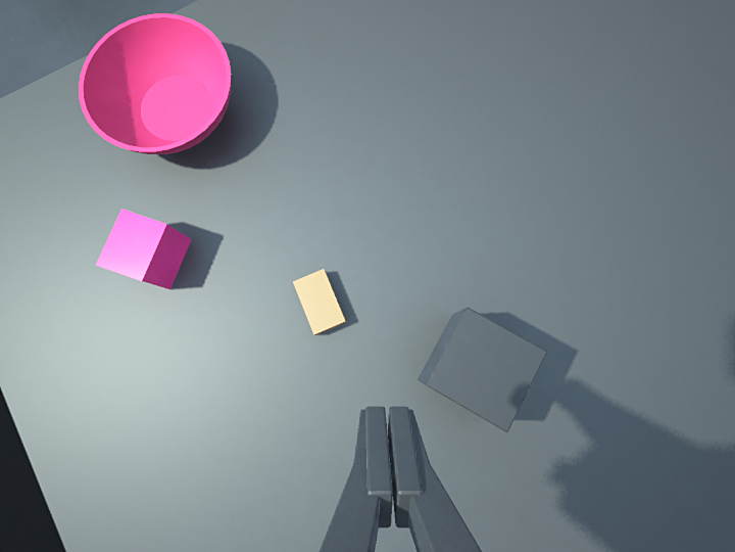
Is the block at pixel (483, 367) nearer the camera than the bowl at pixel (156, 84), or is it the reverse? the block
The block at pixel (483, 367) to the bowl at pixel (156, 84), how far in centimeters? ~30.2 centimeters
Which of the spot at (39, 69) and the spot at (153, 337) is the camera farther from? the spot at (39, 69)
